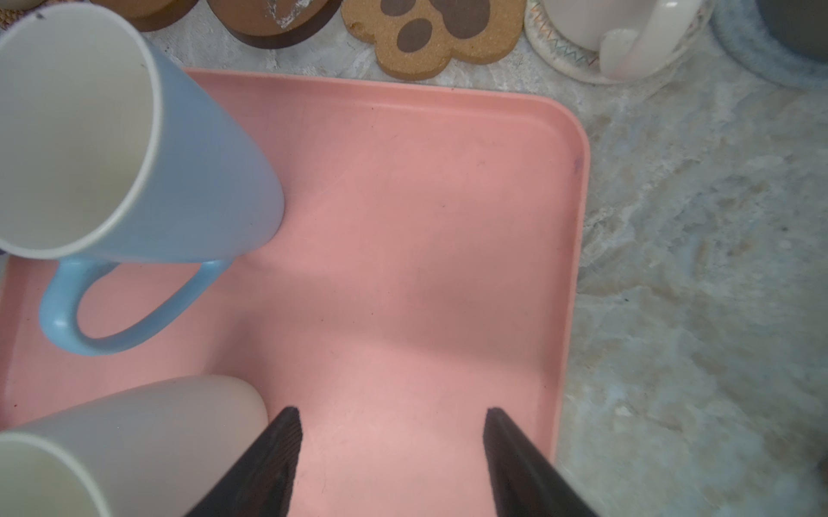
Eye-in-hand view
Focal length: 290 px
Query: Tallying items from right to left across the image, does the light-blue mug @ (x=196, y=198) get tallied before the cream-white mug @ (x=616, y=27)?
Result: No.
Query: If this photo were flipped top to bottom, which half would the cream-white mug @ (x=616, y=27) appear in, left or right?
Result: Right.
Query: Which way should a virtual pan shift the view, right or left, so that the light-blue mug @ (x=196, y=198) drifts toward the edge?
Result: Right.
